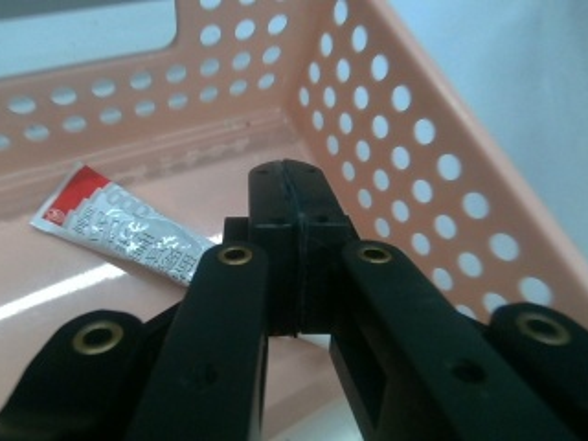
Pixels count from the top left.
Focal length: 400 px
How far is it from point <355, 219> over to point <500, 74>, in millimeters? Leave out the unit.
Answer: 155
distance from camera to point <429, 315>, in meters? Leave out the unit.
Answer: 0.063
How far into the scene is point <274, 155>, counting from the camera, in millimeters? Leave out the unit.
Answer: 201
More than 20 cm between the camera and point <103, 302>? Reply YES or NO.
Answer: NO
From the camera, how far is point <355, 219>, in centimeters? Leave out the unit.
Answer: 18.9
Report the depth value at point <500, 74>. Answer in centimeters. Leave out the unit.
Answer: 26.1
